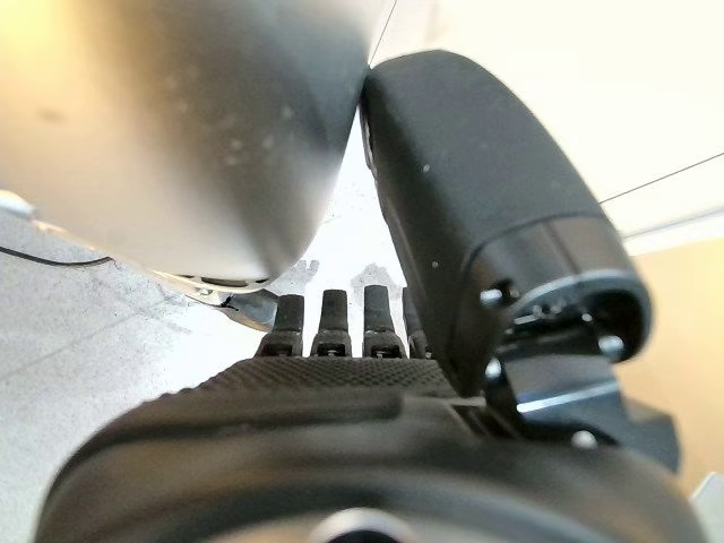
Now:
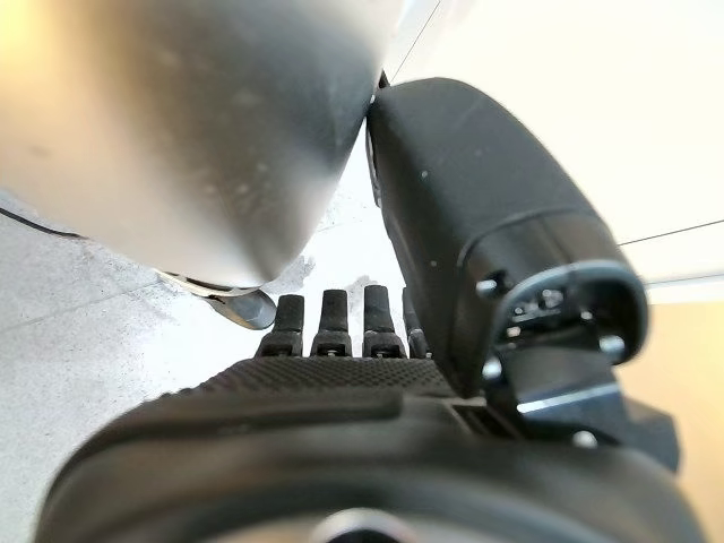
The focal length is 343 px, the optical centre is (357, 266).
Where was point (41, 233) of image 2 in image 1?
[46, 266]
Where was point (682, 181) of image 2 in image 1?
[679, 120]
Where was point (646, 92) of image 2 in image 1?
[631, 35]
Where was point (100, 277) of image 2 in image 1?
[111, 301]
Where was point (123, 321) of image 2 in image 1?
[141, 341]
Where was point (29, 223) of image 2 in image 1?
[34, 258]
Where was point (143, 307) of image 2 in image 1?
[158, 324]
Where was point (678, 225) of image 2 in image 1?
[680, 165]
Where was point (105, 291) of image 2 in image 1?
[119, 314]
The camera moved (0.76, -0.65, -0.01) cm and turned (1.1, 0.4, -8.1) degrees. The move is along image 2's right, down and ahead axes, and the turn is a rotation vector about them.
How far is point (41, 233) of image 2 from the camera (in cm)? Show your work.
Same point in image 1: (46, 266)
Lens distortion: small
With the camera's turn undone = (46, 266) rotated by (-1.1, -0.4, 8.1) degrees = (45, 228)
Shift in y = 228 - 233 = -5 px, too small to triangulate
Estimated depth ≈ 53.8 cm
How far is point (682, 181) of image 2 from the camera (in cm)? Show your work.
Same point in image 1: (679, 120)
Lens distortion: small
With the camera's turn undone = (679, 120) rotated by (-1.1, -0.4, 8.1) degrees = (689, 174)
Shift in x = 689 - 682 = 7 px, too small to triangulate
Estimated depth ≈ 31.8 cm
